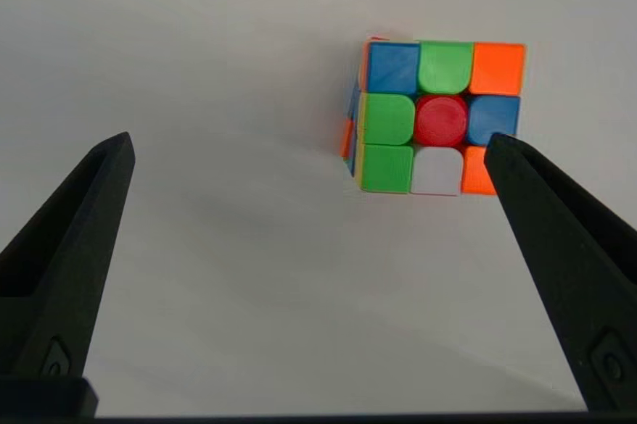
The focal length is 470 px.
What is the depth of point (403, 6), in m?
0.217
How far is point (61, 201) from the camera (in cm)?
9.3
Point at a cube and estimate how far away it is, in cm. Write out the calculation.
Pixel: (436, 91)
Opposite edges: (428, 193), (435, 41)
Span in pixels = sqrt((435 - 428)**2 + (193 - 41)**2) = 152 px
Real span ~ 5.5 cm
Depth = focal length * real span / span in pixels = 470 * 5.5 / 152 = 17.0 cm
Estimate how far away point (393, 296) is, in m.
0.242
